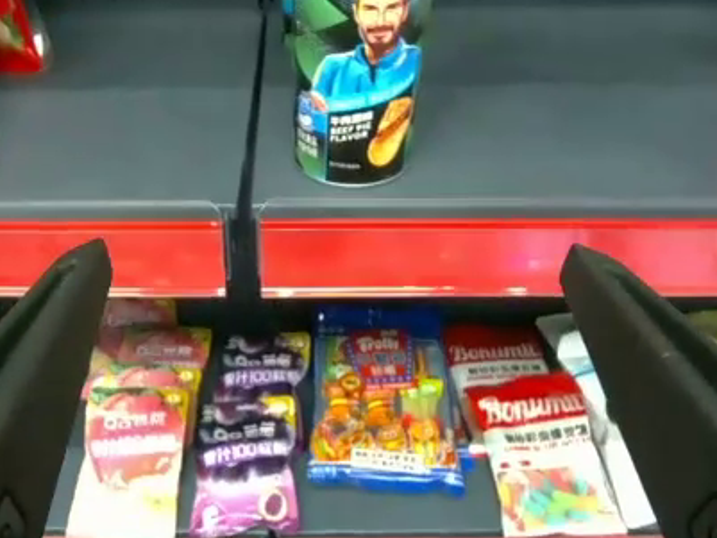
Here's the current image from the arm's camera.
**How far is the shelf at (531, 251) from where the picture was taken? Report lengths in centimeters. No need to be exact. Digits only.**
31

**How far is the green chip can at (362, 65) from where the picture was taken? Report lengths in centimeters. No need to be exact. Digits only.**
27

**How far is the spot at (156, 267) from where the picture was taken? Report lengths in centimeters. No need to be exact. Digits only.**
29

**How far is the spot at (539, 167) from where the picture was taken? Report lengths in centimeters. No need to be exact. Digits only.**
34

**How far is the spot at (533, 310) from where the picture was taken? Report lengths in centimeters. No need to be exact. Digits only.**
78

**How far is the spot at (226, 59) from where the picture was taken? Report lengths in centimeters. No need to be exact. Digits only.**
43

